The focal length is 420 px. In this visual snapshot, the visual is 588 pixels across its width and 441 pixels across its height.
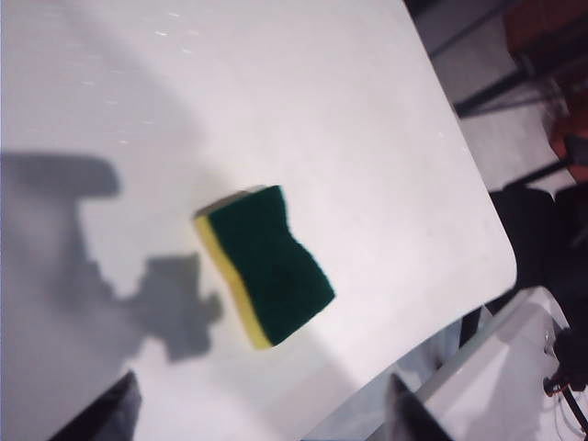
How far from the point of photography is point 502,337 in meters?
0.419

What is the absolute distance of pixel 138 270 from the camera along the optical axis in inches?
10.47

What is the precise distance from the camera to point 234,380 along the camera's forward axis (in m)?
0.282

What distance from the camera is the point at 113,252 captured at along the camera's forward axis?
260mm

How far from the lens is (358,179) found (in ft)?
1.356

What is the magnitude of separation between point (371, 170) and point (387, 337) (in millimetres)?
166

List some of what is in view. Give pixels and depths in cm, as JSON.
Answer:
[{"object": "table", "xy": [386, 138], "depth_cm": 45.7}, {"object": "sponge", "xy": [265, 265], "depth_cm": 29.8}]

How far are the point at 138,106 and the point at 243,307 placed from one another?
161 millimetres

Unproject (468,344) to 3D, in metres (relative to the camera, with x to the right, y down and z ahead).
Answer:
(0.164, 0.122, 0.414)

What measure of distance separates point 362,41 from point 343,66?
0.060 metres

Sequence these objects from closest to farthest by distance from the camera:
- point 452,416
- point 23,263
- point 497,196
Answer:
point 23,263 → point 452,416 → point 497,196

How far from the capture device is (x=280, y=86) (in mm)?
386

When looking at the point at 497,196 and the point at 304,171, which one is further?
the point at 497,196

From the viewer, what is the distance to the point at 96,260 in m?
0.253

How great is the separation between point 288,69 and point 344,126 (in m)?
0.079

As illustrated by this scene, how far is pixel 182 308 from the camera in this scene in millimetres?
275

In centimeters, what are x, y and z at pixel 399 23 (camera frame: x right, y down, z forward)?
(12.7, -25.8, 54.6)

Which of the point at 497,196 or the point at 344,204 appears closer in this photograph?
the point at 344,204
